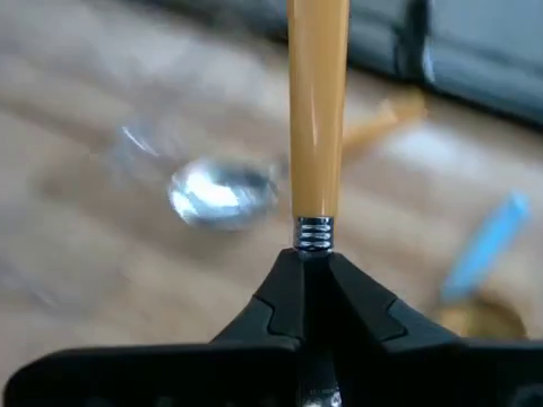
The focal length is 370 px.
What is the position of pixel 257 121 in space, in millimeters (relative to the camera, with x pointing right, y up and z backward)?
(-10, 59, -263)

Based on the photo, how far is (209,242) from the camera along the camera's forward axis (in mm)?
220

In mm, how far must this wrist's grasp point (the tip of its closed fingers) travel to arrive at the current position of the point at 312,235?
13

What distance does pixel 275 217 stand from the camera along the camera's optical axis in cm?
22.7

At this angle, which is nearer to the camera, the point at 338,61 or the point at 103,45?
the point at 338,61

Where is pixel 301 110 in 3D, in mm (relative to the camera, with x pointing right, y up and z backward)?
(8, 26, -100)

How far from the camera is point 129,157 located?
24.8cm

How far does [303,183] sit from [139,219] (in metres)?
0.16

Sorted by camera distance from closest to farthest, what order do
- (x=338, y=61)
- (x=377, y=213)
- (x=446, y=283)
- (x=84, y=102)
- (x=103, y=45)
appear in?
(x=338, y=61) < (x=446, y=283) < (x=377, y=213) < (x=84, y=102) < (x=103, y=45)

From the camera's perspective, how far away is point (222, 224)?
22.5cm

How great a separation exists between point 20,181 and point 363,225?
22.0 centimetres

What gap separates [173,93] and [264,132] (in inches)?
3.03

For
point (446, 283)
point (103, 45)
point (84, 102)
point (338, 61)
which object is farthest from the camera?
point (103, 45)

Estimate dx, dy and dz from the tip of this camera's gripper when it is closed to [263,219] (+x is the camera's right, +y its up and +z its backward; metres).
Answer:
(-0.020, 0.008, -0.117)

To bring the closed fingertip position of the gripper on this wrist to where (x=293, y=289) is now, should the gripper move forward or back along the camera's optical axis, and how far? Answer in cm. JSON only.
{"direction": "back", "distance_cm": 3.2}

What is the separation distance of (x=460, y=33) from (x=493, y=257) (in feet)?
0.64

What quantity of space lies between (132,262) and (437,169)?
203 millimetres

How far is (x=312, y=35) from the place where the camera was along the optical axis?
98mm

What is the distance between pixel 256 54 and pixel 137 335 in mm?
220

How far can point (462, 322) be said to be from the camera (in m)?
0.20

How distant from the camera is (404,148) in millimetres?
251

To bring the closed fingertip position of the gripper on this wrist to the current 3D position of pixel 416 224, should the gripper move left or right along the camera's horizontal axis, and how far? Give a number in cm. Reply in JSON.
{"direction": "right", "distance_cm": 7.6}

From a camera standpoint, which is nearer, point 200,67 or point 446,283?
point 446,283

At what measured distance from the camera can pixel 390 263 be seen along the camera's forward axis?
0.21 metres

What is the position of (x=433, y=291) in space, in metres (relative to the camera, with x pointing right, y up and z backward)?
(0.093, -0.050, -0.206)

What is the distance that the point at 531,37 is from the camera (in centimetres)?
31.4

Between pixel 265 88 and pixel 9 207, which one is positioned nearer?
pixel 9 207
